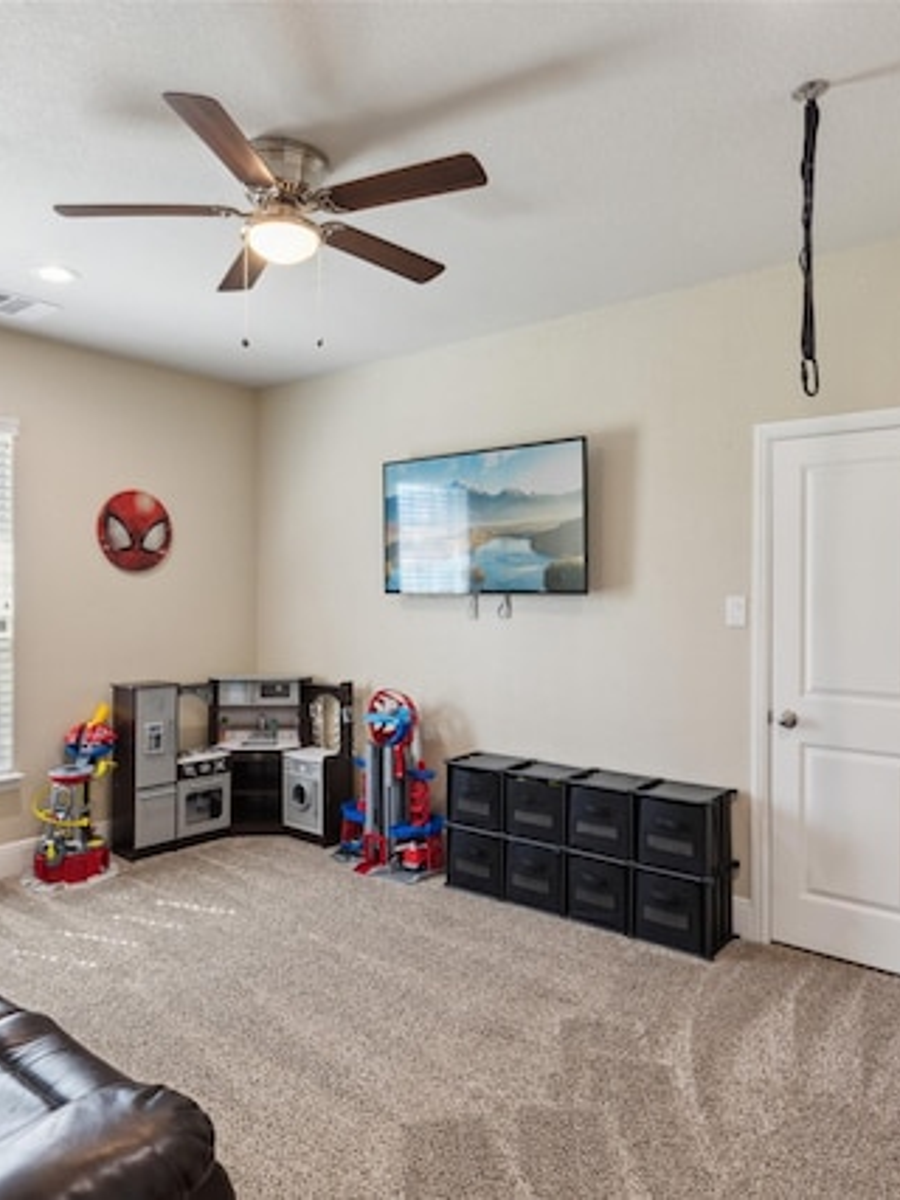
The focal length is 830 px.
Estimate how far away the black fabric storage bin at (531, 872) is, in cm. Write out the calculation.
Endpoints: (536, 843), (536, 908)
Actual size ≈ 29.6 cm
Size in the image = 908 - 843 = 65 px
Distance = focal length × actual size / size in the image = 830 × 29.6 / 65 = 378.0 cm
